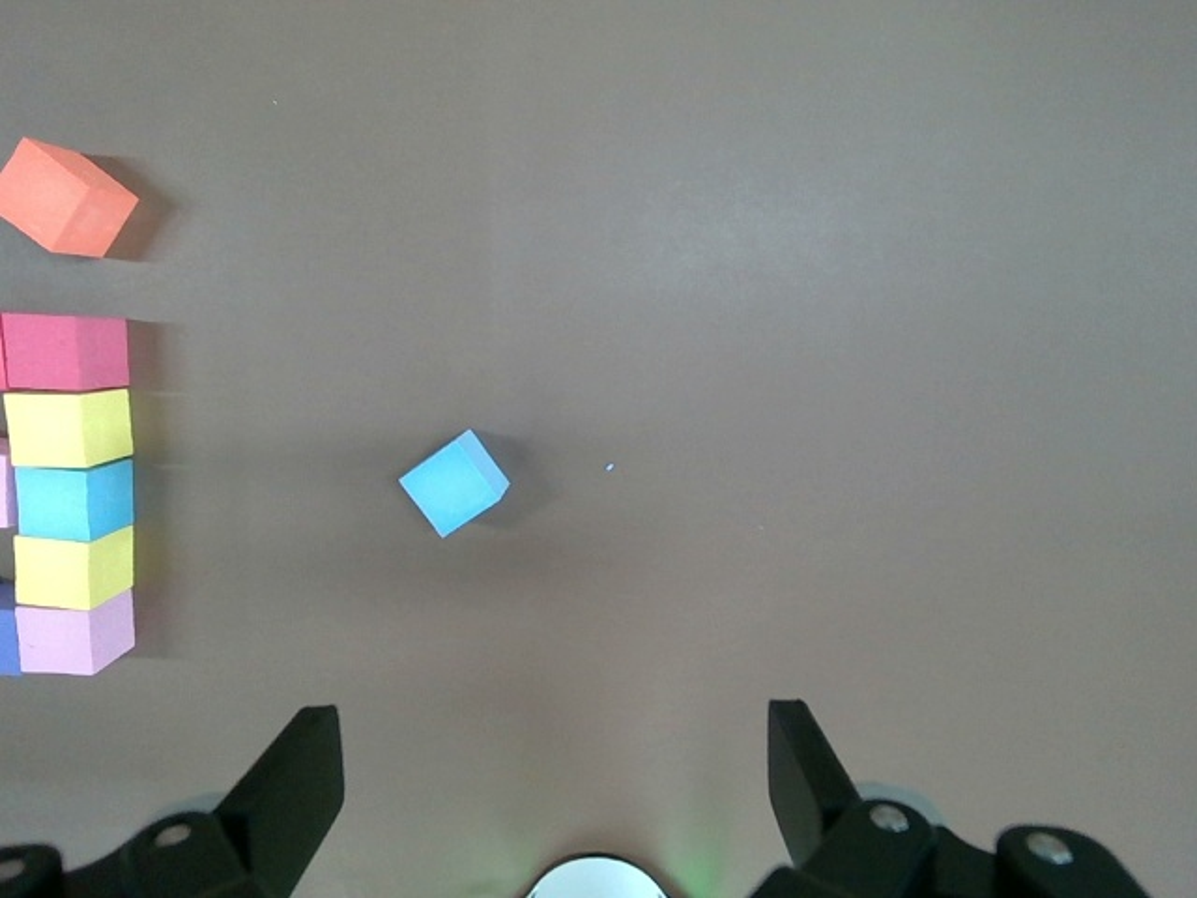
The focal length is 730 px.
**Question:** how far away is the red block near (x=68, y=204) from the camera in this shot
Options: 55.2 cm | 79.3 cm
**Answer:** 55.2 cm

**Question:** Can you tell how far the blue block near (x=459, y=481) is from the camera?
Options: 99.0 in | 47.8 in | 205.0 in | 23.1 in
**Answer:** 23.1 in

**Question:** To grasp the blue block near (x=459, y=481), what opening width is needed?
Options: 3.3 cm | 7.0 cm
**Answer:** 7.0 cm

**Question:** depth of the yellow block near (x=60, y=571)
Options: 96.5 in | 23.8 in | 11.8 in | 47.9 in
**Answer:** 23.8 in

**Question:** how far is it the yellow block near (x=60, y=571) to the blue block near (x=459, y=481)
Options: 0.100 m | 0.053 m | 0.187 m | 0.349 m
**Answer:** 0.349 m

